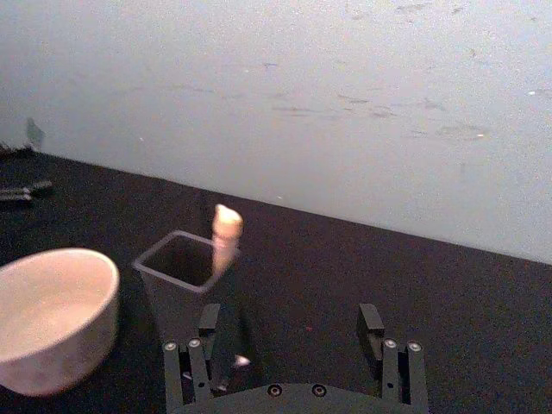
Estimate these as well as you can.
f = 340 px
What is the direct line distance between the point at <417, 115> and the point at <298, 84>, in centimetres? 16.0 centimetres
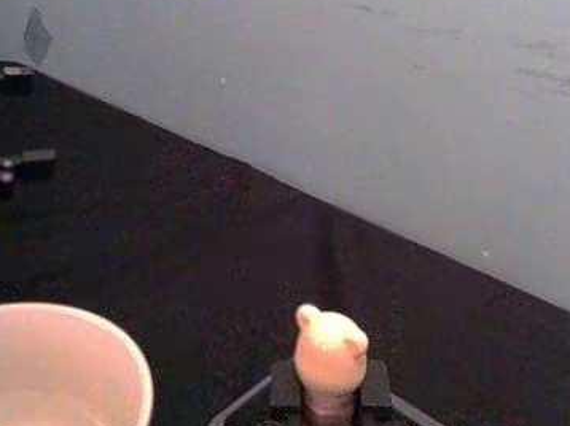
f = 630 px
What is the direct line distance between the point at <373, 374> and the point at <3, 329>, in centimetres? 22.7 centimetres
